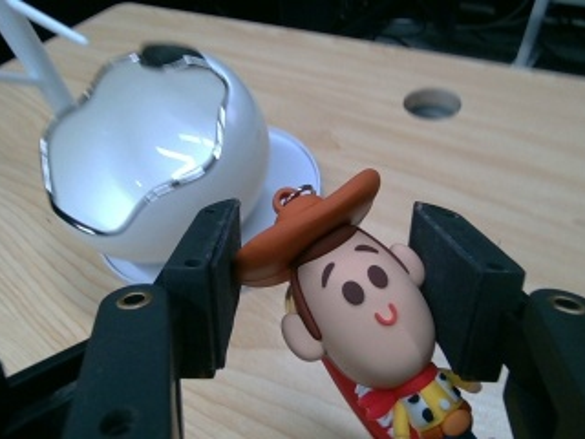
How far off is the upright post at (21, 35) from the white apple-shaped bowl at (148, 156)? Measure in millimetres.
Roughly 123 millimetres.
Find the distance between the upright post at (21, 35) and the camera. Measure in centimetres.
Roughly 27.8 centimetres.
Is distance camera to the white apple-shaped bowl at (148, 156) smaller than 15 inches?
Yes.
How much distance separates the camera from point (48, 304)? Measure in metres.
Roughly 0.266 metres.
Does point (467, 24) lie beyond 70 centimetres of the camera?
Yes.
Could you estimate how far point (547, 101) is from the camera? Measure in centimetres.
Roughly 33.2 centimetres.
